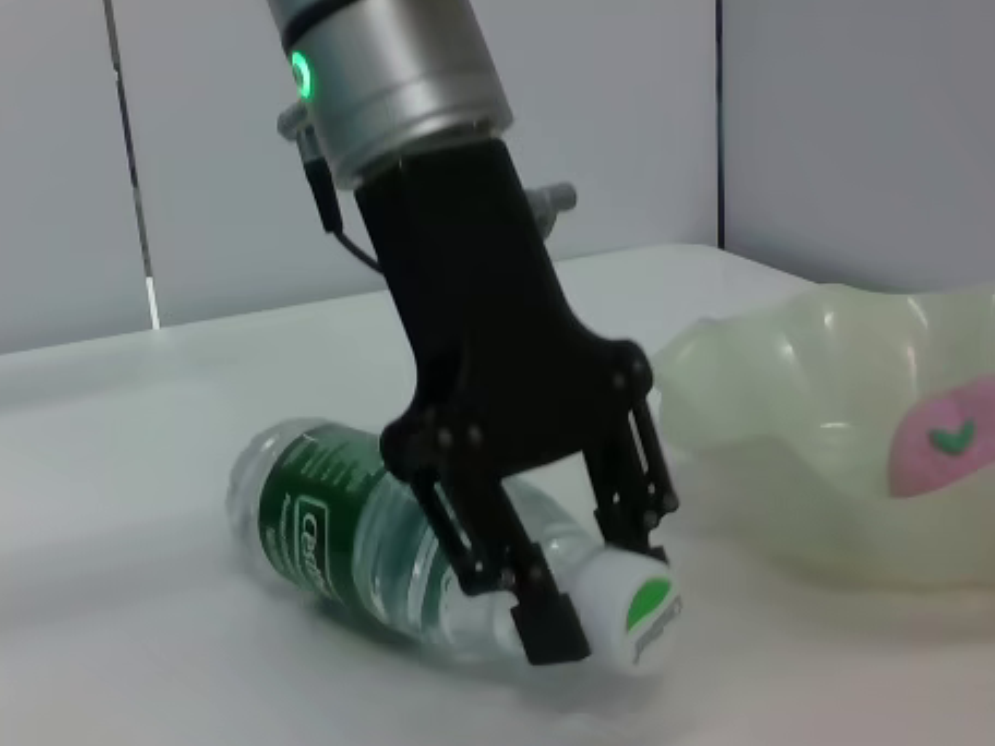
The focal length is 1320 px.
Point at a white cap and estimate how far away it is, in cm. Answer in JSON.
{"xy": [627, 600], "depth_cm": 34.2}
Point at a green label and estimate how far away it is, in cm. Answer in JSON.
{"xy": [317, 491], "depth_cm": 44.6}
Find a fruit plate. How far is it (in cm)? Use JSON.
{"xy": [788, 400], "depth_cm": 55.7}
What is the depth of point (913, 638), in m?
0.42
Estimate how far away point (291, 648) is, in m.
0.45
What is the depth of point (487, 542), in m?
0.33
